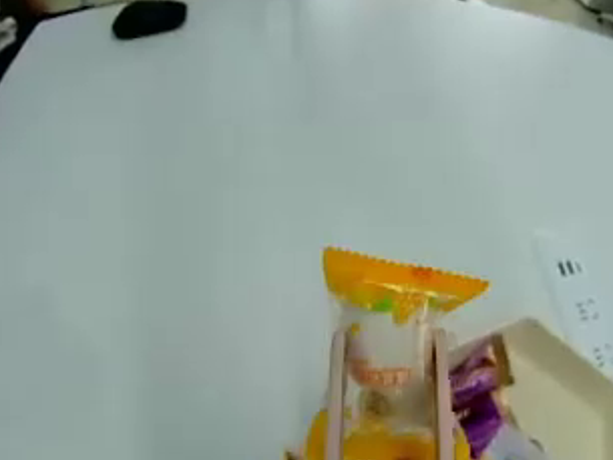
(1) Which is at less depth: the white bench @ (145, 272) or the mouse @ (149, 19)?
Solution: white bench
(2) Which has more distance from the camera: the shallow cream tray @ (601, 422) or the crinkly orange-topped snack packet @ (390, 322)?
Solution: shallow cream tray
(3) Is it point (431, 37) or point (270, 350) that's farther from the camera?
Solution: point (431, 37)
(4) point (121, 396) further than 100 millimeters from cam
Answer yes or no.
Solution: yes
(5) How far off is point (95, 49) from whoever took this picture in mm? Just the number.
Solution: 458
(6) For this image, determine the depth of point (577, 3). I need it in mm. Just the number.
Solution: 2669
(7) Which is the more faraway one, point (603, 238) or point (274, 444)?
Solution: point (603, 238)
